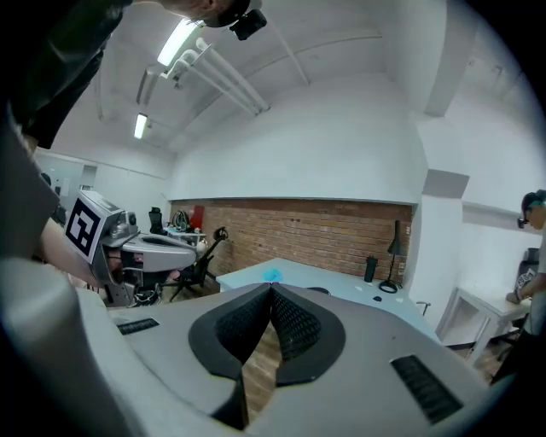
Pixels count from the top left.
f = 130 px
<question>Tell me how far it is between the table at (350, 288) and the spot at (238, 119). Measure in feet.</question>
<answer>About 8.8 ft</answer>
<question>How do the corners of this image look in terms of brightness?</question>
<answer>The corners are dark, almost black, as in a wide fisheye view.</answer>
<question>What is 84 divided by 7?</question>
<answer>84 divided by 7 is 12.</answer>
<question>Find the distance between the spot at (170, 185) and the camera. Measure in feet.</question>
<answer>About 11.0 ft</answer>
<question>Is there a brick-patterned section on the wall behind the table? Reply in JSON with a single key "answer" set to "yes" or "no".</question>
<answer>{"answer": "yes"}</answer>
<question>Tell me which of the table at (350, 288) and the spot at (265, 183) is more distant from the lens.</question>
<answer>The spot at (265, 183)</answer>
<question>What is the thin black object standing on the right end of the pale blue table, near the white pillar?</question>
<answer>A black desk lamp</answer>
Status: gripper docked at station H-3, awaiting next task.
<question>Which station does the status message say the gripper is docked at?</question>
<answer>The gripper is docked at station H-3.</answer>
